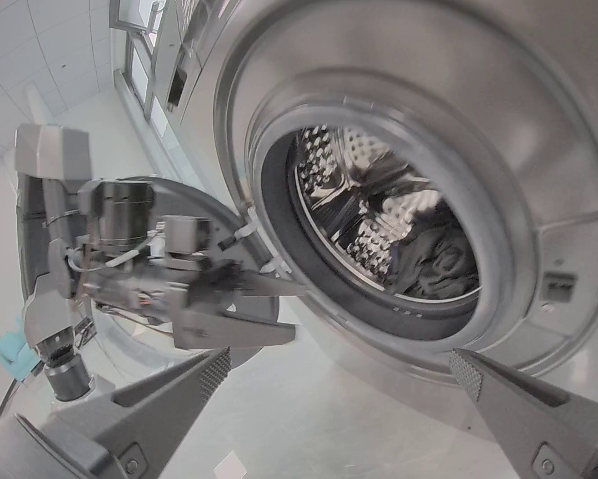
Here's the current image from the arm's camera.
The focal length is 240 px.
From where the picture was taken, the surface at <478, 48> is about 7 centimeters away.
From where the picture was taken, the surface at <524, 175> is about 8 centimeters away.
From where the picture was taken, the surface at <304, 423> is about 54 centimeters away.
